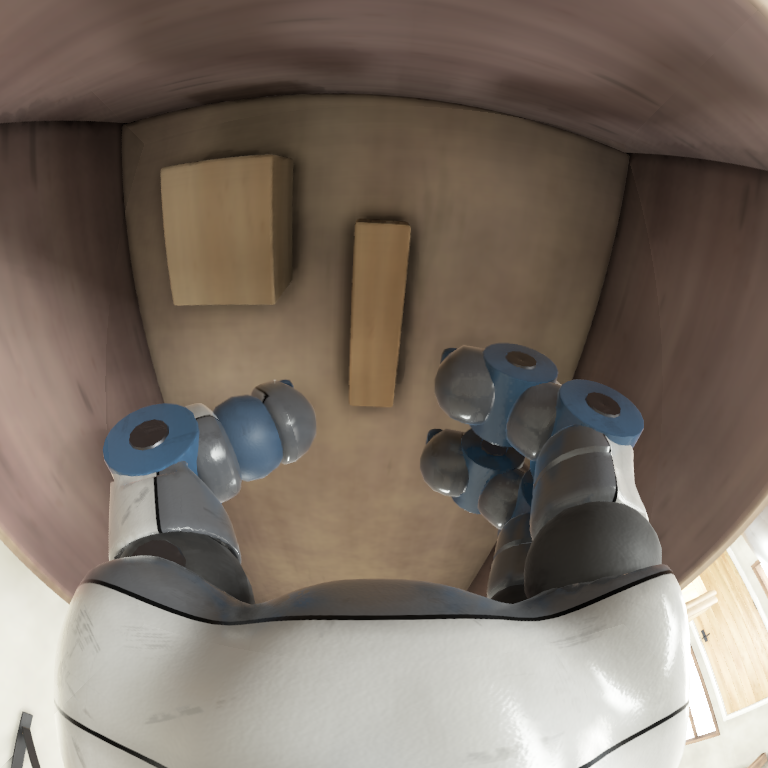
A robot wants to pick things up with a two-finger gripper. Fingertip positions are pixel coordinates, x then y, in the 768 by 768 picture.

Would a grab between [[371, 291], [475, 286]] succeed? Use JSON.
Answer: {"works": false, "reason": "finger_hits_object"}

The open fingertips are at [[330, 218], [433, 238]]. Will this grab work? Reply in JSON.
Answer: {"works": true}

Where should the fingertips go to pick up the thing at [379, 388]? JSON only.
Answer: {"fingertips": [[324, 313], [427, 319]]}

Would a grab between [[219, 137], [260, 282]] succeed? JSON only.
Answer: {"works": false, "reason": "blocked"}

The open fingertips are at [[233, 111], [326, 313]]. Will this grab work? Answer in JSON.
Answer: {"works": false, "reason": "blocked"}

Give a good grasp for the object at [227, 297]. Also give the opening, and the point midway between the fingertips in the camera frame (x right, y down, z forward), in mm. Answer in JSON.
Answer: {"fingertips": [[162, 238], [331, 222]], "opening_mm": 71, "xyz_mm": [-54, -59, 118]}

